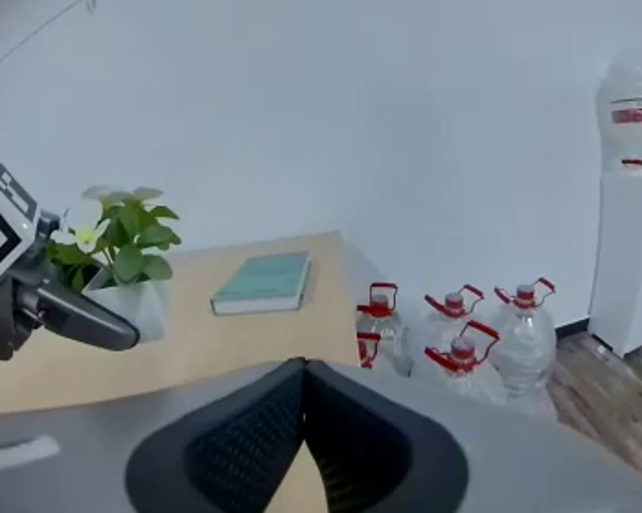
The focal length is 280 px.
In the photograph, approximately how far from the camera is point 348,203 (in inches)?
39.96

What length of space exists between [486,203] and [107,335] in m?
1.177

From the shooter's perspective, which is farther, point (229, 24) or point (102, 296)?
point (229, 24)

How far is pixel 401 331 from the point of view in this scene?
0.895 meters

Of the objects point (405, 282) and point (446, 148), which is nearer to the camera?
point (446, 148)

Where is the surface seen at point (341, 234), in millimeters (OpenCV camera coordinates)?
(70, -76, 957)

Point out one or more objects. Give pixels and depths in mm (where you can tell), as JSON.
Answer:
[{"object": "water dispenser", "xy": [631, 227]}, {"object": "plant", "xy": [113, 245], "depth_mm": 202}]

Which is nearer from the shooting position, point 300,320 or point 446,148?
point 300,320

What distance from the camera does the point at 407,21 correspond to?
800 mm

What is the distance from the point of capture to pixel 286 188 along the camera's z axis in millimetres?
1008

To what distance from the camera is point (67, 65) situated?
85.7 cm

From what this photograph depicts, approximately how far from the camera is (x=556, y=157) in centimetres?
91.8

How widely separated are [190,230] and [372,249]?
0.741 metres

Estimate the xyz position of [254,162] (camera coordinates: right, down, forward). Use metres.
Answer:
(-0.248, -0.350, 0.985)

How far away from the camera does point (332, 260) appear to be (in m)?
0.711

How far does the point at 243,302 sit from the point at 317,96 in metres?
0.790

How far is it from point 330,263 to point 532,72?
1.118 meters

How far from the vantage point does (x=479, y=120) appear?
0.899 m
